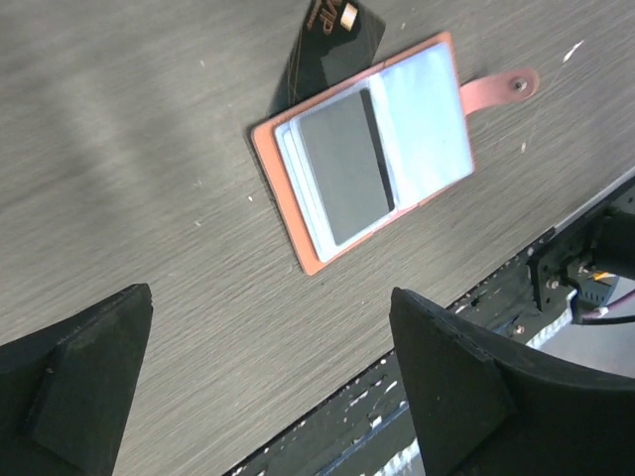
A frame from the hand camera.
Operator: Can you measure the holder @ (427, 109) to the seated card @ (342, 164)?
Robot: Close to 7.4 centimeters.
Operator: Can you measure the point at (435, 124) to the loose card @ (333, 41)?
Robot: Close to 9.3 centimeters.
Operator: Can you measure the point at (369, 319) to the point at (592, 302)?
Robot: Close to 31.1 centimeters.
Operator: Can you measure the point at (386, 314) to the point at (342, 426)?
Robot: Close to 9.9 centimeters.
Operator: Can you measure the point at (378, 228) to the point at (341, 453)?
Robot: Close to 19.5 centimeters.
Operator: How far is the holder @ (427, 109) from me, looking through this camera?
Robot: 29.5 centimeters from the camera.
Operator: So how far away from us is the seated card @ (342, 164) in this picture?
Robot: Close to 27.0 centimeters.
